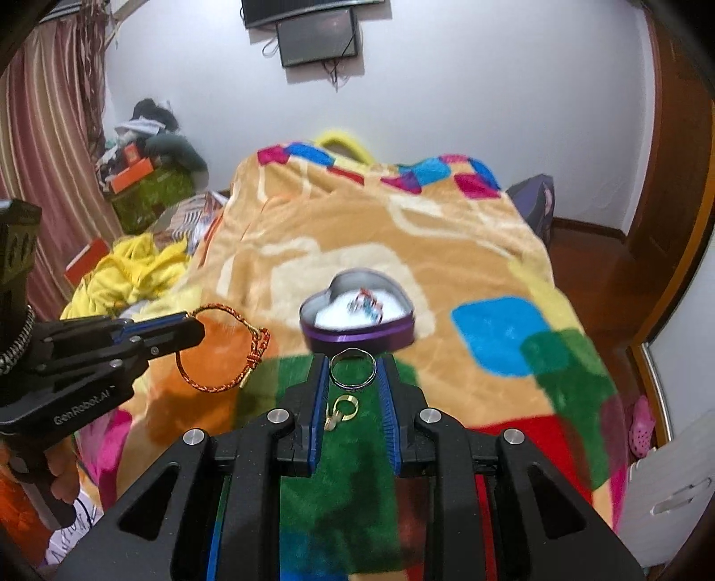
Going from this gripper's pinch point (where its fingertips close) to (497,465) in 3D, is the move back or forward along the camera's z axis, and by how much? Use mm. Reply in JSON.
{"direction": "back", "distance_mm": 71}

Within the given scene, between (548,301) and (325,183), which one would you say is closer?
(548,301)

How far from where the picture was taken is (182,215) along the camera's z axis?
1.021 meters

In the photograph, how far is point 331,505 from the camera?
0.139m

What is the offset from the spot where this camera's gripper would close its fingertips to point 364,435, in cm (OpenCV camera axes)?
(1.0, 6.3, 5.0)

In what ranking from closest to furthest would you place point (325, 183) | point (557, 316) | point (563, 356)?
point (563, 356) → point (557, 316) → point (325, 183)

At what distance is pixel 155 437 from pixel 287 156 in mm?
692

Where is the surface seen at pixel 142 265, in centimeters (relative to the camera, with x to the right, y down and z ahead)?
(-52.0, -7.6, 55.3)

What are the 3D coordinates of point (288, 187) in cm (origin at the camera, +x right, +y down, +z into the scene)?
(-14.7, -26.5, 62.6)

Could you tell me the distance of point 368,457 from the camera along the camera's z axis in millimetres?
166

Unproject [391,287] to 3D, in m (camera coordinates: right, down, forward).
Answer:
(0.042, -0.009, 0.266)

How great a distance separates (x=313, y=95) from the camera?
1183 mm

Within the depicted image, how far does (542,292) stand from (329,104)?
1423mm

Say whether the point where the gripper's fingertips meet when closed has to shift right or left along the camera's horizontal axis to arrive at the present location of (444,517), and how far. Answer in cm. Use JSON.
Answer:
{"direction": "right", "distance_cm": 1.9}

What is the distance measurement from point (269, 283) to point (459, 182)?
0.581m

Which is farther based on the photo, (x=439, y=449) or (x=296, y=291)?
(x=296, y=291)

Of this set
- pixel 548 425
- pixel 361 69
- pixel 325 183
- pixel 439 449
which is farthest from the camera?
pixel 361 69

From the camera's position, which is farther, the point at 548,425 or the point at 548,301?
the point at 548,301

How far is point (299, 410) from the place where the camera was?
8.3cm

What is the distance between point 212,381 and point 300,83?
152.7 cm

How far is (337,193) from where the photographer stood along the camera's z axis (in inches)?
20.90

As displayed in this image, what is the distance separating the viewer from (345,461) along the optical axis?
16.5 cm

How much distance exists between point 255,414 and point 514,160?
5.471ft

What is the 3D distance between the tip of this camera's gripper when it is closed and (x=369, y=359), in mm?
102

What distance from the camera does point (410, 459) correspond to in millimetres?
65

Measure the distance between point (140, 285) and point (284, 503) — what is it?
0.610 metres

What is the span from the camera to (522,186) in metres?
1.174
